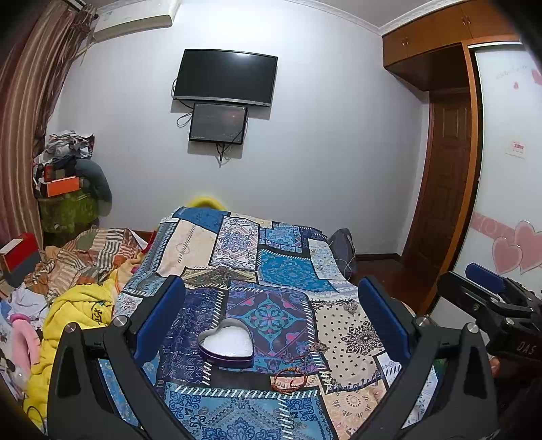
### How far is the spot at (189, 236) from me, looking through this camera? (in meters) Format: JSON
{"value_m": 0.746}

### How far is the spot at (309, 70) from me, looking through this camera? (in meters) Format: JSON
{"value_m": 1.377}

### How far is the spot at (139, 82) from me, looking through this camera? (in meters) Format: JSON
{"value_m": 1.147}

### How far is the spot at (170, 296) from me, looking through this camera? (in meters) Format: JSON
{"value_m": 0.090}

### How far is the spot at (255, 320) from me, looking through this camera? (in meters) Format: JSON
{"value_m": 0.401}

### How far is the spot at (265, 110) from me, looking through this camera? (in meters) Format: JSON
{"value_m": 1.435}

